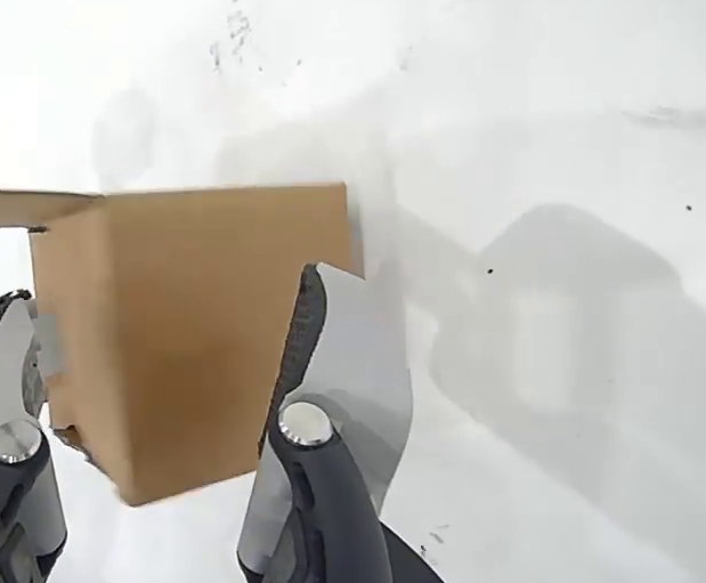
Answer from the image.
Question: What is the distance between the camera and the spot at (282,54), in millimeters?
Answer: 197 millimeters

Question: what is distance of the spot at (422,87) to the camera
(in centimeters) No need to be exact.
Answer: 17 centimeters

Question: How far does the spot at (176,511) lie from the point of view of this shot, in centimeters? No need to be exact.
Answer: 29 centimeters

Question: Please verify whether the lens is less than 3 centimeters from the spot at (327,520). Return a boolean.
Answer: false

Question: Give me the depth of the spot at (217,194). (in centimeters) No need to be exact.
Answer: 14 centimeters

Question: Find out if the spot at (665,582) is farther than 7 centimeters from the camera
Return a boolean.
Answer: true

